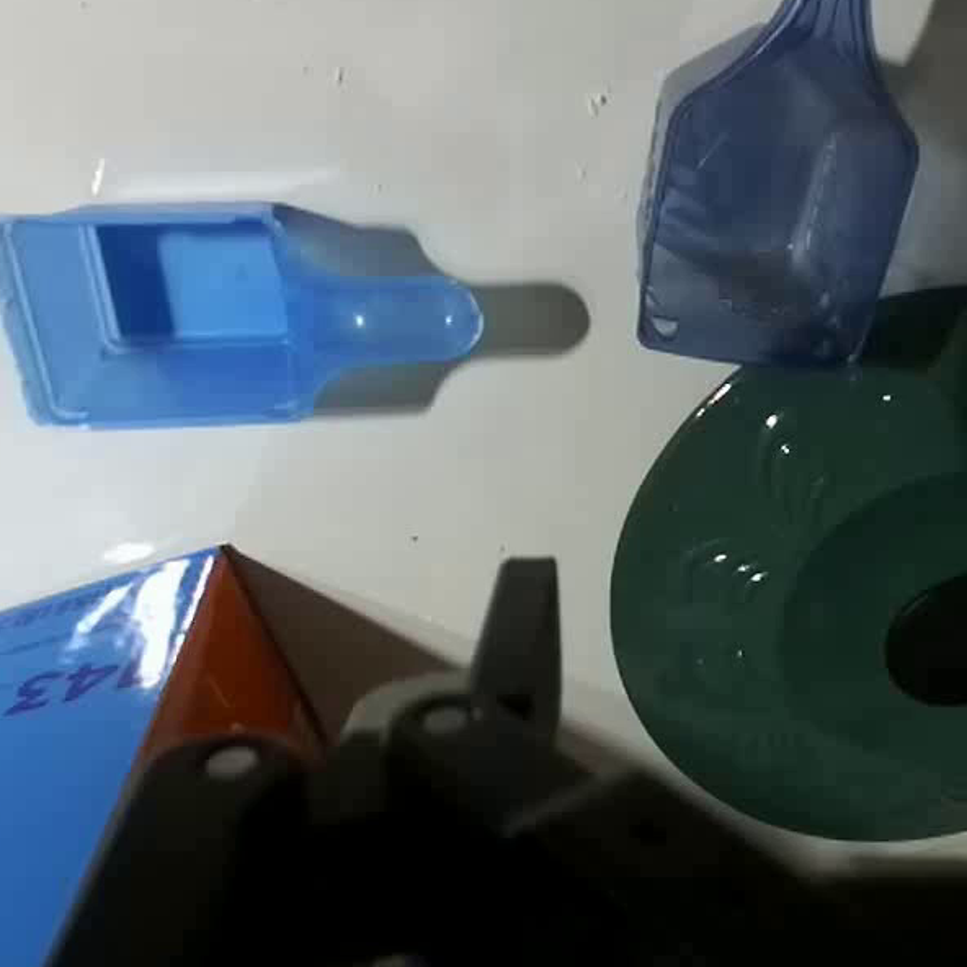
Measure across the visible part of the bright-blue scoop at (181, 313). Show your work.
Actual size ≈ 12.9 cm
Endpoints: (5, 320), (475, 303)
Size in the image = √((475 − 5)² + (320 − 303)²) = 470 px
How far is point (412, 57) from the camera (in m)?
0.352
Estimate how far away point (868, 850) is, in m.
0.511
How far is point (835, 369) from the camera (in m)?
0.405
